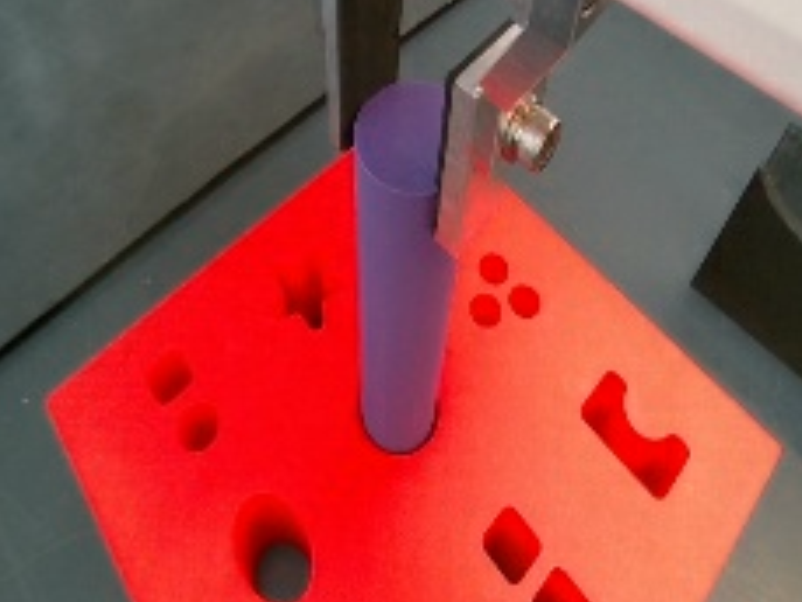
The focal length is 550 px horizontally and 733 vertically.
Starting from the centre of the picture, which direction leads toward the red block at (579,491), left or right?
=> right
To slide the red block at (579,491) until it touches the cylinder at (404,274), which way, left or right, must the red block at (579,491) be pushed as seen in the image?
=> left
